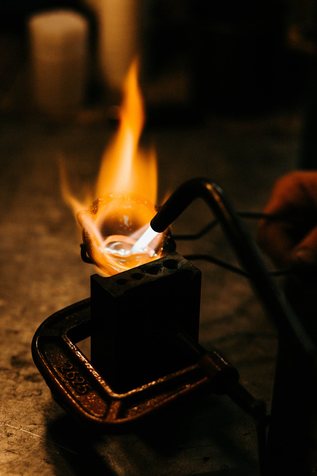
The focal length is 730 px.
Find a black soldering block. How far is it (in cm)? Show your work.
Location: (144, 321)
Endpoints: (109, 383), (180, 255)
Span in the image = sqrt((180 - 109)**2 + (383 - 255)**2) = 146 px
Physical span ~ 7.6 cm
Depth = focal length * physical span / span in the image = 730 * 7.6 / 146 = 38.0 cm
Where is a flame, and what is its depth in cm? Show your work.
Location: (121, 192)
Endpoints: (111, 274), (136, 59)
Span in the image = sqrt((136 - 111)**2 + (274 - 59)**2) = 216 px
Physical span ~ 12.6 cm
Depth = focal length * physical span / span in the image = 730 * 12.6 / 216 = 42.6 cm
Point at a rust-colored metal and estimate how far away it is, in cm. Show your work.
Location: (90, 382)
Endpoints: (32, 346), (210, 390)
Span in the image = sqrt((210 - 32)**2 + (390 - 346)**2) = 183 px
Physical span ~ 9.5 cm
Depth = focal length * physical span / span in the image = 730 * 9.5 / 183 = 37.9 cm
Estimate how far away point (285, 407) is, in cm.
35.4
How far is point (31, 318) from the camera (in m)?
0.517
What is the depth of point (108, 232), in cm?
42.2
